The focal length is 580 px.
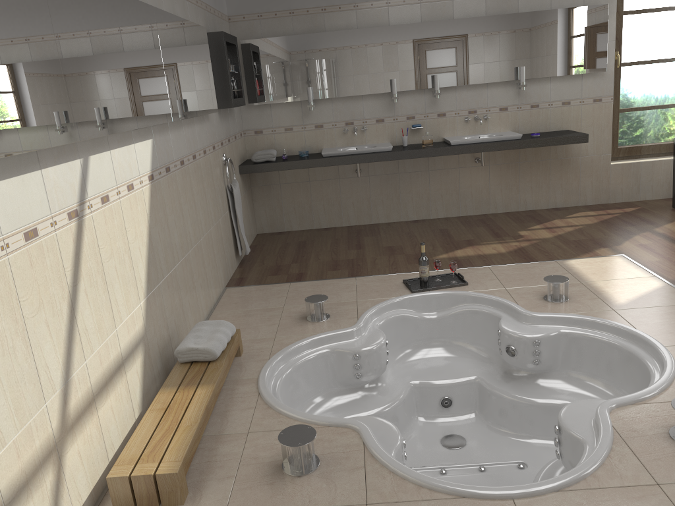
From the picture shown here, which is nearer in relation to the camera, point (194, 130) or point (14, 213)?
point (14, 213)

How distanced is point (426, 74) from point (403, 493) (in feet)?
14.3

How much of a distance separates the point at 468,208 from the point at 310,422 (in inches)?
155

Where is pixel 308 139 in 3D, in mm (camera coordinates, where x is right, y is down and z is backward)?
(-286, -1135, -5837)

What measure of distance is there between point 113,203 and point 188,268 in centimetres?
109

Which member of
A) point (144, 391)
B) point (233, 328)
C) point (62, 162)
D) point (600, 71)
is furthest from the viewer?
point (600, 71)

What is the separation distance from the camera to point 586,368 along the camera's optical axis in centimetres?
332

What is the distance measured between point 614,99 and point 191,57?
4.26m

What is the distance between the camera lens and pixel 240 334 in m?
3.59

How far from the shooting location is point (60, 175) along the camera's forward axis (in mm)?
2120

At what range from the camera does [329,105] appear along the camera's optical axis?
574cm

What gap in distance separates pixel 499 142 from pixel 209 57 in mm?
2674

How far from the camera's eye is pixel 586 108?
5.71 metres

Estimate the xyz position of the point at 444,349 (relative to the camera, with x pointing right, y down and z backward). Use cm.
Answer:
(72, 65, -392)

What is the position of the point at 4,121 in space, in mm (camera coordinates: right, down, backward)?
(-948, -375, -1667)

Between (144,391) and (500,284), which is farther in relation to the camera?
(500,284)

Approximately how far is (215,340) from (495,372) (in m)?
1.75

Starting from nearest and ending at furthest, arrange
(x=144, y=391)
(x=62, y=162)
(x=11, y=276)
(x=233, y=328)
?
1. (x=11, y=276)
2. (x=62, y=162)
3. (x=144, y=391)
4. (x=233, y=328)

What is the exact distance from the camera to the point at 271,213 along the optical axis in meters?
6.05

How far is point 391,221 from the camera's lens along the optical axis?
6.05 meters

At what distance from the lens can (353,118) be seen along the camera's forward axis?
18.9 feet

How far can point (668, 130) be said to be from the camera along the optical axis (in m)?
5.94

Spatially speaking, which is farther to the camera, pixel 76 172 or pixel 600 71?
pixel 600 71
